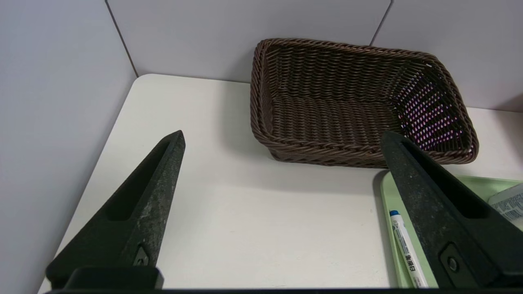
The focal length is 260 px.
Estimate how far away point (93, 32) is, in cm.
36.4
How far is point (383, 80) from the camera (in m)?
0.451
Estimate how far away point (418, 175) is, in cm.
9.0
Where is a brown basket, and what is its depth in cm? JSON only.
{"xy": [338, 92], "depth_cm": 47.0}
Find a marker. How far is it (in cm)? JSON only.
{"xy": [403, 242], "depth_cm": 34.7}
